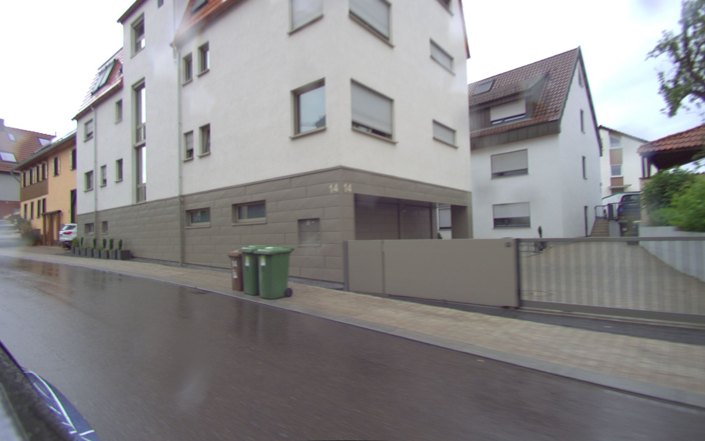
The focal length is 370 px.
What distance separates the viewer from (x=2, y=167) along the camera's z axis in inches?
1489

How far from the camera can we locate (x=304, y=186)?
967 cm

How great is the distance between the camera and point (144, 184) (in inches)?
648

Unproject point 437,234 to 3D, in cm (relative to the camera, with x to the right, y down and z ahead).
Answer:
(400, 64, 1629)

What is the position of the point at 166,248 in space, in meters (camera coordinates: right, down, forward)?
(-7.23, 1.12, 14.65)

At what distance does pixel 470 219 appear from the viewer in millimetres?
15166

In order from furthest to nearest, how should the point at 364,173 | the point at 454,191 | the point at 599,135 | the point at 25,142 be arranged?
the point at 25,142
the point at 599,135
the point at 454,191
the point at 364,173

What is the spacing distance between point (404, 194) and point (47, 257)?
2037cm

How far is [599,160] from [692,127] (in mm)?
9809

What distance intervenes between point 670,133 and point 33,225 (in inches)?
1661

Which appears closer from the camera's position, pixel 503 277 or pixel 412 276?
pixel 503 277

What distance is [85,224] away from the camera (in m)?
21.0

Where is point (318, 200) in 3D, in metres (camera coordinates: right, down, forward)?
(-0.72, -0.47, 9.27)

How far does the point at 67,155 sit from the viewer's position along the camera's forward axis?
25.2 metres

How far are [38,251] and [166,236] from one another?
15.9 metres

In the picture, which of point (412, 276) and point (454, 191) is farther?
point (454, 191)

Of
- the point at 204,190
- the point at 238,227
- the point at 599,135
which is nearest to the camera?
the point at 238,227

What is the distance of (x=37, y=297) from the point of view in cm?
798

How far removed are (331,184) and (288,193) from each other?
5.20 ft

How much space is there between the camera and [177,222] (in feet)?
46.1

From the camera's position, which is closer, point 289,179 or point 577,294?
point 577,294

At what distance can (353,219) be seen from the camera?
359 inches

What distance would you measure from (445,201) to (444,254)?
21.3 ft
